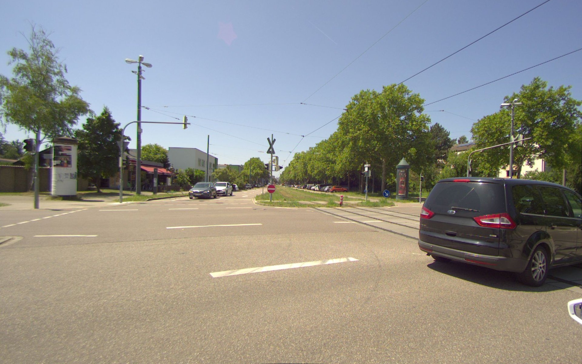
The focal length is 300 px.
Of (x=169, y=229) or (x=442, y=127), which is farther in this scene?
(x=442, y=127)

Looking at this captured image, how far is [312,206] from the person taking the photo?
1870 centimetres

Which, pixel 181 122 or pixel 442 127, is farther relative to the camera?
pixel 442 127

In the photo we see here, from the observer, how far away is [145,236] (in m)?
7.36

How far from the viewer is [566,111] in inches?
1376

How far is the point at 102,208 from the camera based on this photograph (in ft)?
46.0

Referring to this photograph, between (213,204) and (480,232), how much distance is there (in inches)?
602

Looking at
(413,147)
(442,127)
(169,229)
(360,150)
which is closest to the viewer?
(169,229)

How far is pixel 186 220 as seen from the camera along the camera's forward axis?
10584 mm

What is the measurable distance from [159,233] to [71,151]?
61.4ft

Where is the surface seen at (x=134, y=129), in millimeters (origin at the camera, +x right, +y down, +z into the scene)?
(-12628, -4174, 23753)

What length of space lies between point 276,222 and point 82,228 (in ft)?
18.9

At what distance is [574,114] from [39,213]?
155ft

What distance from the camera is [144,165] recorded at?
4085 cm

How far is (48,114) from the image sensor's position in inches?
962

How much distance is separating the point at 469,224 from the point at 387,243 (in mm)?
3452

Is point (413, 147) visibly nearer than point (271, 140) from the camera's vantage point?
No

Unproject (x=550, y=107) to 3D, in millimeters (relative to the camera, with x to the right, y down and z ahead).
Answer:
(29645, -8420, 34318)

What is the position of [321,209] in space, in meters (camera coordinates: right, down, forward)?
(1.60, 1.38, 16.99)

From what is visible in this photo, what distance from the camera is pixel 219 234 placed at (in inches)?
317

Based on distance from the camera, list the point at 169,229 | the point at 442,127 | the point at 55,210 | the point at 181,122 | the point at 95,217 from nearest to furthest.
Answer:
the point at 169,229
the point at 95,217
the point at 55,210
the point at 181,122
the point at 442,127

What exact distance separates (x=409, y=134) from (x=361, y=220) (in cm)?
3538

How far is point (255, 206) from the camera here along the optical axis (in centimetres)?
1691
